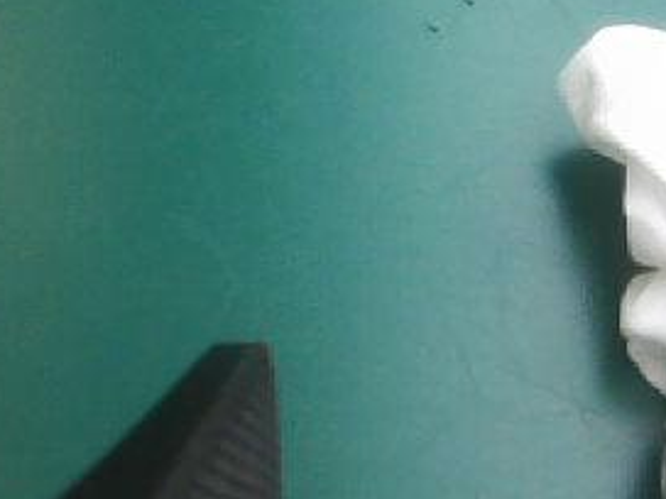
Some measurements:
Prompt: Checking: how far is the spot at [268, 304] from my camera right now? Reply in plain English.
Response: Seen from the camera, the spot at [268, 304] lies at a depth of 291 millimeters.

Prompt: Give me the range from the camera to the spot at [275, 143]. Reply in plain English.
Response: The spot at [275, 143] has a depth from the camera of 308 millimeters.

Prompt: Is the spot at [123, 343] out past 190 millimeters from the camera? Answer yes or no.
Response: yes

Prompt: distance camera the spot at [368, 333]
Reply in plain English.
Response: The camera's distance to the spot at [368, 333] comes out to 287 millimeters.

Prompt: So how far is the spot at [123, 343] from the spot at [368, 333]? Reply in plain English.
Response: The segment joining the spot at [123, 343] and the spot at [368, 333] has a length of 56 millimeters.

Prompt: Calculate the distance from the spot at [79, 495] to the spot at [268, 304]. Reply in plain English.
Response: The segment joining the spot at [79, 495] and the spot at [268, 304] has a length of 198 millimeters.

Prompt: Which is farther out, the spot at [145, 387] or the spot at [79, 495]? Reply in plain English.
Response: Comparing how far the spot at [145, 387] and the spot at [79, 495] are from the camera, the farther is the spot at [145, 387].

